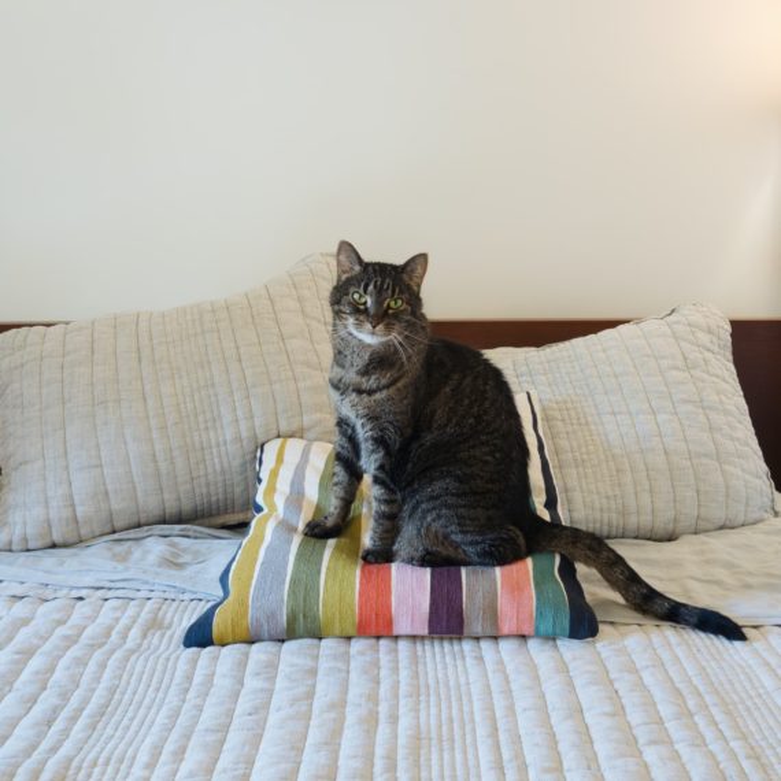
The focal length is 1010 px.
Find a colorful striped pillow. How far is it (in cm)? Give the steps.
Position in the image: (365, 591)
Edge pixels: (233, 562), (578, 583)
Size in the image = √((578 - 233)² + (583 - 562)²) = 346 px
Physical size ≈ 39.7 cm
Depth = focal length × physical size / size in the image = 1010 × 39.7 / 346 = 115.9 cm
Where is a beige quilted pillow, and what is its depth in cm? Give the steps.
Position in the image: (648, 425)
Edge pixels: (500, 348), (761, 518)
Size in the image = √((761 - 500)² + (518 - 348)²) = 311 px
Physical size ≈ 44.6 cm
Depth = focal length × physical size / size in the image = 1010 × 44.6 / 311 = 144.8 cm
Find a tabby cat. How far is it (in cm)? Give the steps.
Position in the image: (444, 447)
Edge pixels: (333, 291), (724, 636)
Size in the image = √((724 - 333)² + (636 - 291)²) = 521 px
Physical size ≈ 65.8 cm
Depth = focal length × physical size / size in the image = 1010 × 65.8 / 521 = 127.6 cm
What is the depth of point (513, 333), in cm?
169.7
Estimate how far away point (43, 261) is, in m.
1.64
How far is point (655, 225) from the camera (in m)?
1.74
